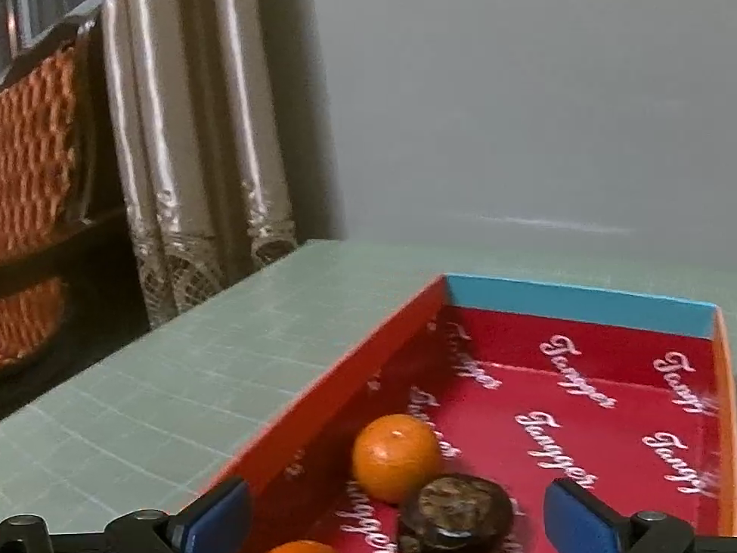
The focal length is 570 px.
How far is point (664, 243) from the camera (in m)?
0.53
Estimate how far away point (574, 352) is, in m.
0.33
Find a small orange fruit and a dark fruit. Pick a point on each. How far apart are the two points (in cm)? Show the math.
Small orange fruit: pixel (397, 457), depth ~ 23.6 cm
Dark fruit: pixel (456, 522), depth ~ 20.6 cm
Gap in the image plane ~ 3.0 cm
Depth gap = 23.6 - 20.6 = 3.0 cm
Total distance = sqrt(gap in the image plane**2 + depth gap**2) = sqrt(3.0**2 + 3.0**2) = 4.2 cm
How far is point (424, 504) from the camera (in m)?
0.22
